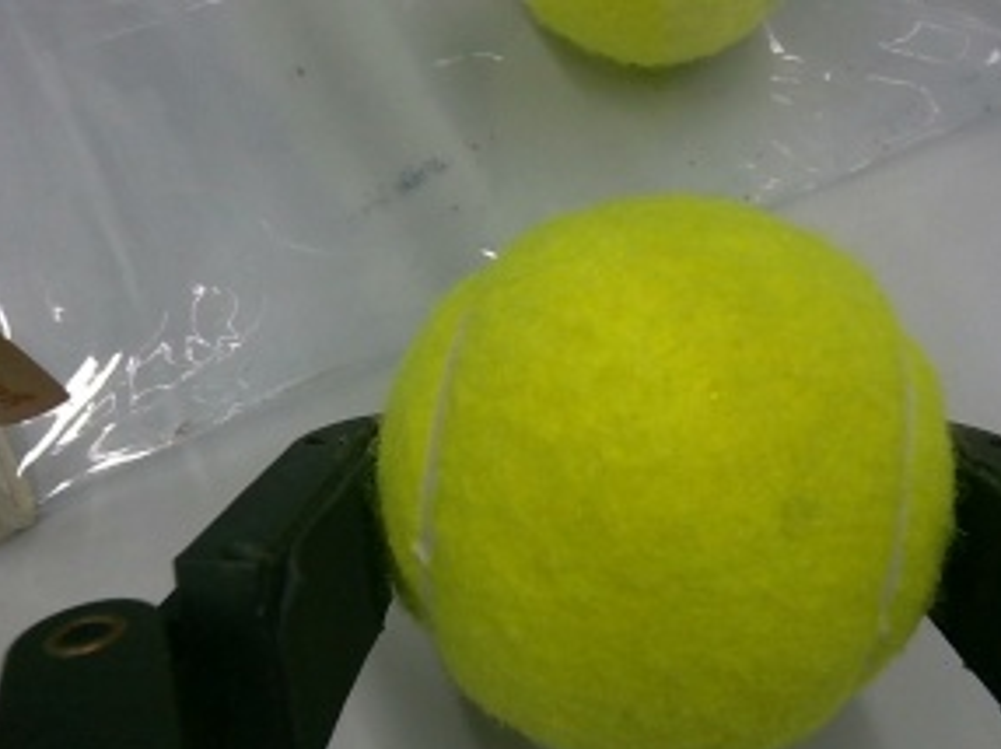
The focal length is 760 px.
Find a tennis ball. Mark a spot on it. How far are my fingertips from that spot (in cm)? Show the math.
Where the fingertips would meet: pixel (643, 463), depth: about 11.2 cm
Tennis ball: pixel (663, 442), depth: about 5.4 cm
Forward = object depth - fingertip depth = 5.4 - 11.2 = -5.8 cm
Right of the fingertips: about -0.3 cm
Down from the fingertips: about -0.5 cm
Straight-line distance = sqrt(forward^2 + right^2 + down^2) = sqrt((-5.8)^2 + (-0.3)^2 + (-0.5)^2) = 5.8 cm
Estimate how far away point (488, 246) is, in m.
0.144
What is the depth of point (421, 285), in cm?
14.0
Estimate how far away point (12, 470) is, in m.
0.120
